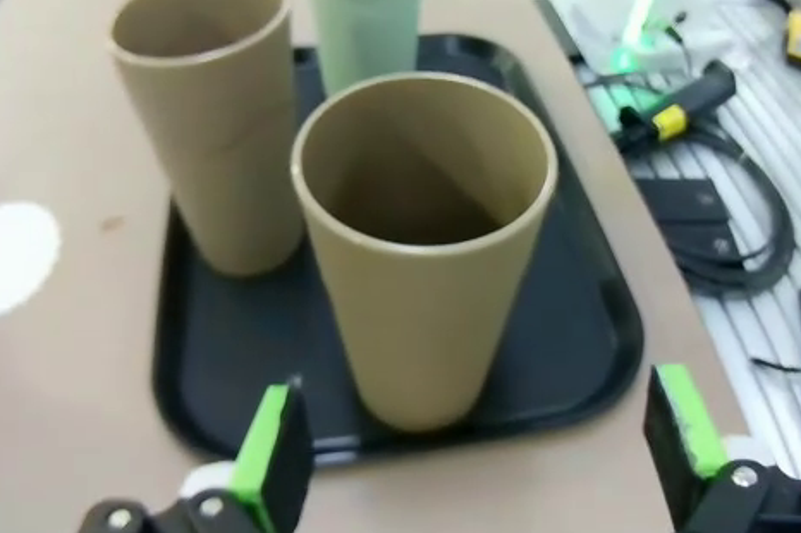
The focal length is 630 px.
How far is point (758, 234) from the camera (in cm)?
57.9
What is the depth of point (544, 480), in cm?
28.0
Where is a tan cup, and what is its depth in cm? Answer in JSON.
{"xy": [425, 172], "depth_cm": 25.9}
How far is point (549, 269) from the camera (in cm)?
36.8
